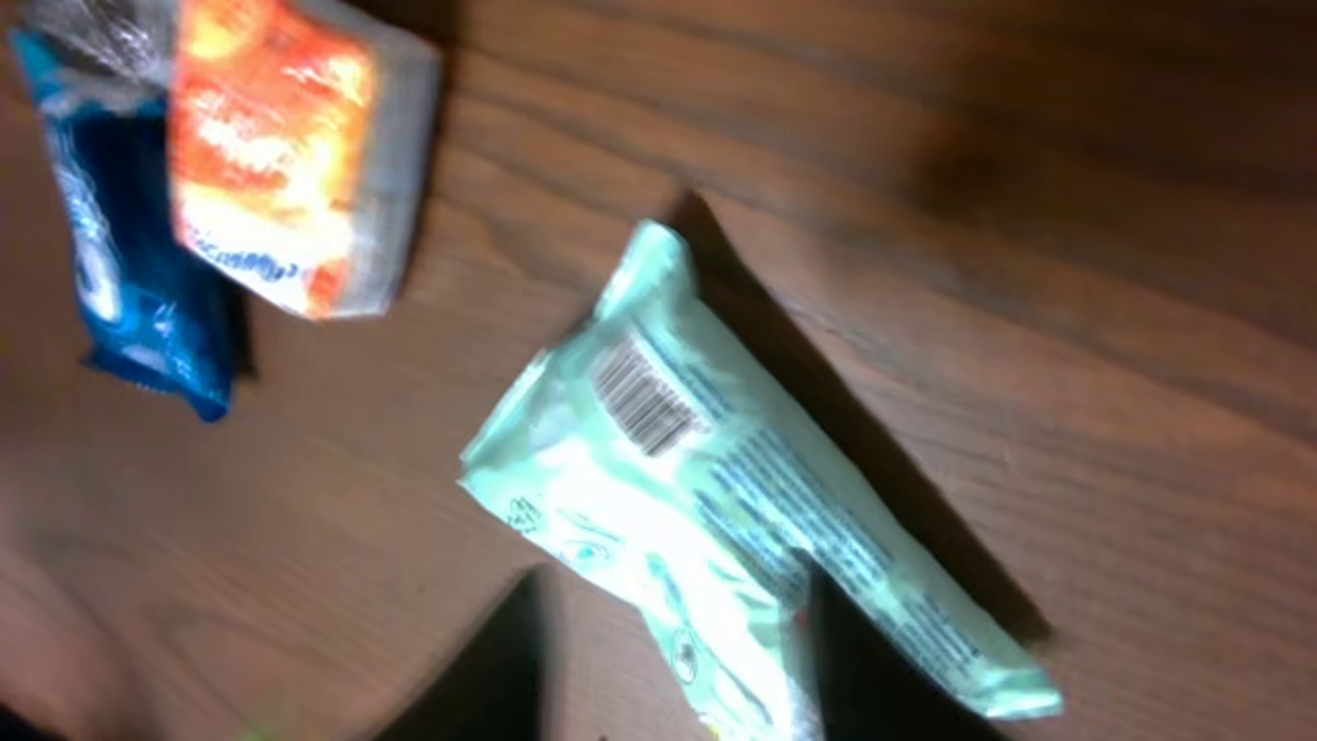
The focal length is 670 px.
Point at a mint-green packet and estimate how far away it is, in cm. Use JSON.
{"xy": [651, 462], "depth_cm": 13.8}
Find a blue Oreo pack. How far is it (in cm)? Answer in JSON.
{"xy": [153, 297], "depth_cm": 18.9}
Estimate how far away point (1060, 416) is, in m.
0.130
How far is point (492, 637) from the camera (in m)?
0.069
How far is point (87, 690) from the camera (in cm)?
36.5
